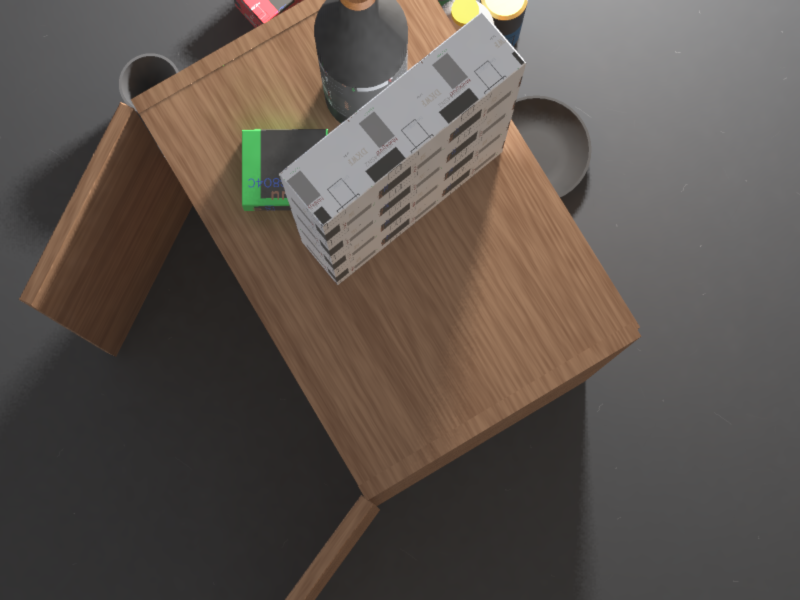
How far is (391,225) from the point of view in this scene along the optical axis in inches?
55.68

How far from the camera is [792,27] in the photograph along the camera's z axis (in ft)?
6.502

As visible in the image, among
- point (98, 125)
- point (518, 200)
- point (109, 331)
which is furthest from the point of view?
point (98, 125)

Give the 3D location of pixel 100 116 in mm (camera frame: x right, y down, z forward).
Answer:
(-357, -219, 1967)

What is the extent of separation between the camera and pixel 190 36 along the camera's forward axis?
6.497 ft

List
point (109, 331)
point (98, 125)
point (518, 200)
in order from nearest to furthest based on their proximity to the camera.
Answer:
point (518, 200) → point (109, 331) → point (98, 125)

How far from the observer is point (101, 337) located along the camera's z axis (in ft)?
5.926

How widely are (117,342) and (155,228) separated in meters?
0.160

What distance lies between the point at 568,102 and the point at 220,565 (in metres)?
0.682

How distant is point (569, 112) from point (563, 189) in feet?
0.302

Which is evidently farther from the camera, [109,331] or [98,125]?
[98,125]

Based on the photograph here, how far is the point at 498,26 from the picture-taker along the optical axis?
6.147 feet

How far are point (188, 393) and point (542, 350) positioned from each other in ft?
1.912

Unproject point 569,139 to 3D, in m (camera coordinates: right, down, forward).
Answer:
(0.201, -0.190, 1.954)

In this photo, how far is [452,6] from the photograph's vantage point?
5.780ft

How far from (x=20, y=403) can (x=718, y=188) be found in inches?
33.80

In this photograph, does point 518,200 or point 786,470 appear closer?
point 518,200

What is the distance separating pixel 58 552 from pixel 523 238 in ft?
2.403

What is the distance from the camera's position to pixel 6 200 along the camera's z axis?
1.953 meters

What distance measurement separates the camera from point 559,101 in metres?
1.940

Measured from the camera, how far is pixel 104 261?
1.665 meters

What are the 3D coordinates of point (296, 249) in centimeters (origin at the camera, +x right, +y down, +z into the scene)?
(-9.4, -4.6, 149.2)
